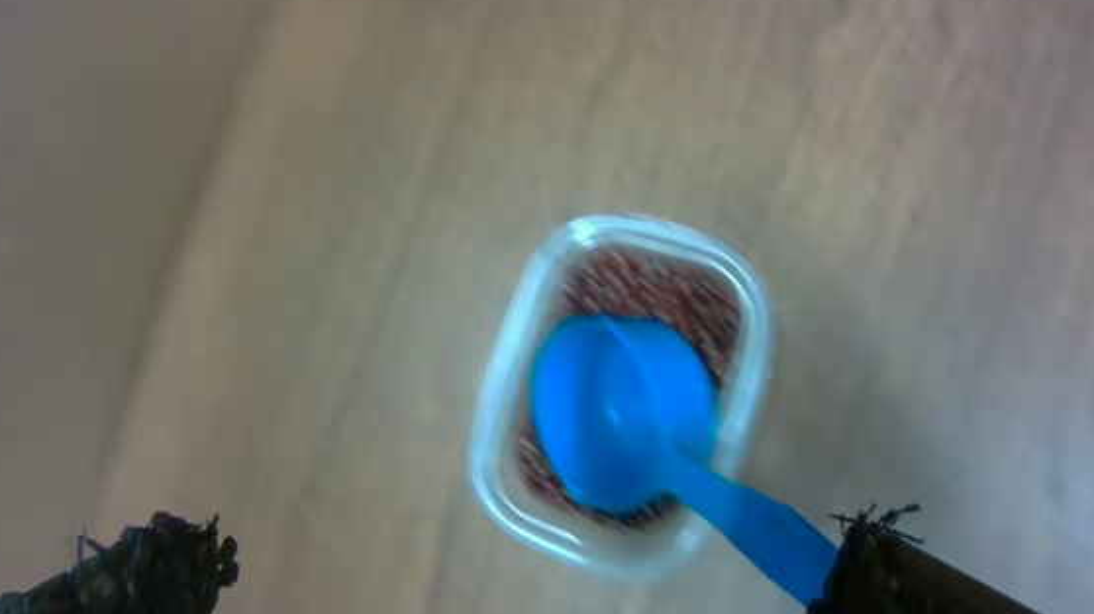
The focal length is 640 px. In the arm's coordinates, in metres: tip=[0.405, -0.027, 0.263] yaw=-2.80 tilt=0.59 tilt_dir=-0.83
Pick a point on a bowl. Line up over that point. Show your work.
Bowl: at (634, 556)
Spot straight below the gripper: (639, 448)
Offset right in the image ≈ -0.004 m
Offset up in the image ≈ -0.050 m
Image right, in the arm's axes = (cos(yaw), sin(yaw)) = (cos(-2.80), sin(-2.80)) = (-0.942, -0.335)
Image up, in the arm's axes = (-sin(yaw), cos(yaw)) = (0.335, -0.942)
Move = offset right * image right + offset up * image up = -0.004 * (-0.942, -0.335) + (-0.050) * (0.335, -0.942) = (-0.013, 0.048) m
Target = tip + move = (0.405, -0.027) + (-0.013, 0.048) = (0.392, 0.021) m
Distance to move = sqrt((-0.013)^2 + 0.048^2) = 0.050 m
Lined up to begin with (within 0.02 m)? 0.050 >= 0.02, so no
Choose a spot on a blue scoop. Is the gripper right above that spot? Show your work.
Blue scoop: at (624, 409)
Spot straight below the gripper: (639, 448)
Offset right in the image ≈ -0.007 m
Offset up in the image ≈ 0.016 m
Image right, in the arm's axes = (cos(yaw), sin(yaw)) = (cos(-2.80), sin(-2.80)) = (-0.942, -0.335)
Image up, in the arm's axes = (-sin(yaw), cos(yaw)) = (0.335, -0.942)
Move = offset right * image right + offset up * image up = -0.007 * (-0.942, -0.335) + 0.016 * (0.335, -0.942) = (0.012, -0.013) m
Target = tip + move = (0.405, -0.027) + (0.012, -0.013) = (0.417, -0.040) m
Distance to move = sqrt(0.012^2 + (-0.013)^2) = 0.018 m
Lined up (within 0.02 m)? 0.018 < 0.02, so yes
